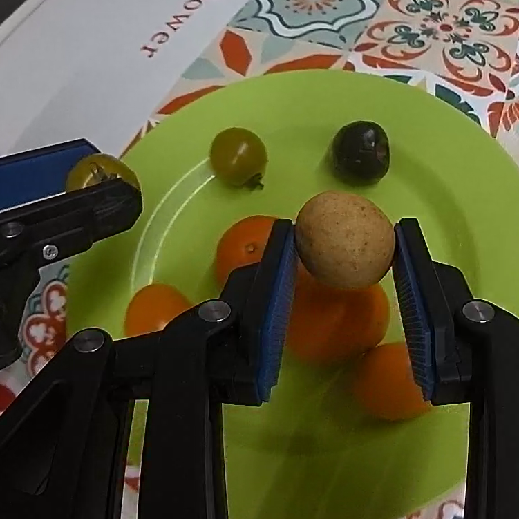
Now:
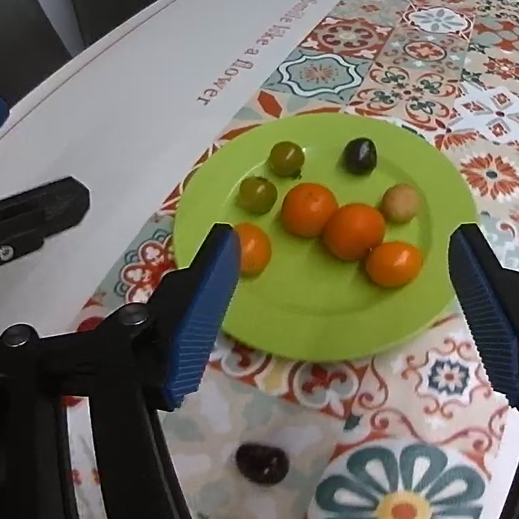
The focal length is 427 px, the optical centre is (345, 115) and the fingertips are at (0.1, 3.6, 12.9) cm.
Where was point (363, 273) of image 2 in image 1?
[347, 391]
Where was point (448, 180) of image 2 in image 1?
[506, 195]
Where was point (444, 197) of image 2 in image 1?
[500, 229]
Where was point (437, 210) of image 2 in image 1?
[488, 253]
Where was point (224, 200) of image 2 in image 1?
[143, 234]
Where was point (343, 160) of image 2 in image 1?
[330, 160]
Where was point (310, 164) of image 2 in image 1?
[278, 166]
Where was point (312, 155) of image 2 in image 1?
[282, 149]
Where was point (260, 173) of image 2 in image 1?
[197, 182]
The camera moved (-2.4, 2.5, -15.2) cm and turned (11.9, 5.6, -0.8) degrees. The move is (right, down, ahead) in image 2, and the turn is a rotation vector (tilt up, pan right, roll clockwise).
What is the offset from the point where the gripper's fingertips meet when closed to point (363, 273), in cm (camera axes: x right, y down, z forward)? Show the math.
Same point in image 1: (347, 391)
Lens distortion: significant, but it mostly cancels in the depth
With the camera's turn undone = (347, 391) rotated by (-11.9, -5.6, 0.8) degrees = (296, 540)
Parallax in y = 540 - 273 = 267 px
Pixels from centre = 540 - 115 = 425 px
Depth = (focal length * move down - pixels from centre * move ahead) / parallax = (427 * 2.5 - 425 * (-15.2)) / 267 = (1067.5 - (-6460)) / 267 = 7527.5 / 267 = 28.2 cm
Right of the camera ≈ 1.2 cm
Down from the camera ≈ 10.9 cm
From the fingertips = (right, down, depth) - fingertips = (1.2, 10.9, 28.2) - (0.1, 3.6, 12.9) = (1.1, 7.3, 15.3) cm
Between the fingers? no
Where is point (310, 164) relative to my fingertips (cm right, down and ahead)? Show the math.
Same point in image 1: (278, 166)
Lens distortion: small
With the camera's turn undone = (278, 166) rotated by (-11.9, -5.6, 0.8) degrees = (228, 260)
Parallax in y = 260 - 164 = 96 px
Pixels from centre = 260 - 115 = 145 px
Depth = (focal length * move down - pixels from centre * move ahead) / parallax = (427 * 2.5 - 145 * (-15.2)) / 96 = (1067.5 - (-2204)) / 96 = 3271.5 / 96 = 34.1 cm
Right of the camera = (x - centre x) * depth / focal length = (310 - 345) * 34.1 / 427 = -2.8 cm
Down from the camera = (y - centre y) * depth / focal length = (164 - 115) * 34.1 / 427 = 3.9 cm
From the fingertips = (right, down, depth) - fingertips = (-2.8, 3.9, 34.1) - (0.1, 3.6, 12.9) = (-2.9, 0.3, 21.2) cm
Between the fingers? no
